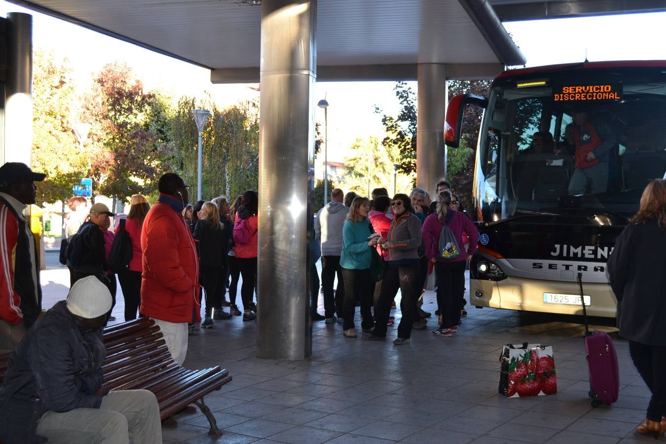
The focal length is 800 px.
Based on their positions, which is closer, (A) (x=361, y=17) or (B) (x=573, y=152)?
(B) (x=573, y=152)

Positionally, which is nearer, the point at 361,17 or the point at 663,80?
the point at 663,80

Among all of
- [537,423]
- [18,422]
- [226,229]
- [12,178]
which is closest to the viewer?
[18,422]

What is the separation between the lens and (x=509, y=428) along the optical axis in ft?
20.9

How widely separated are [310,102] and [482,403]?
13.6 ft

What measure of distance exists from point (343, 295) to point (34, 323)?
8.32 m

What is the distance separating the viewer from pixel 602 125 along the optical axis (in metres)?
10.5

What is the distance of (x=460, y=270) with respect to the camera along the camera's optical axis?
1127 centimetres

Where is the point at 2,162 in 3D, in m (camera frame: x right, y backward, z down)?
(-4.40, -10.66, -0.80)

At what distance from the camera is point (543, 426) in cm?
642

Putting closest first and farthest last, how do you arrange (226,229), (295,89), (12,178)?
1. (12,178)
2. (295,89)
3. (226,229)

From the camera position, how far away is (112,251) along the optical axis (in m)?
10.4

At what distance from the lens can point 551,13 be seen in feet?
46.0

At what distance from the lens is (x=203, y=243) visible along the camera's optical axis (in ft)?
38.0

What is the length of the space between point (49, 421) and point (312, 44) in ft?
20.2

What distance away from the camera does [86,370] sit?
451 centimetres

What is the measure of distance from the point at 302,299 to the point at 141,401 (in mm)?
4500

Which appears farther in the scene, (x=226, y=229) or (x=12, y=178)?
(x=226, y=229)

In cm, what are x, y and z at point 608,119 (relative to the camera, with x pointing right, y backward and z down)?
(362, -1049, -134)

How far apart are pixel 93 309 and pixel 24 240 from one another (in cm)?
128

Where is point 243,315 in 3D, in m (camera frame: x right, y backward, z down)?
(-1.39, -12.47, 1.47)

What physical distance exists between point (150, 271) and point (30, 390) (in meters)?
2.42

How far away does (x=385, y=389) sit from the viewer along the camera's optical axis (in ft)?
25.5
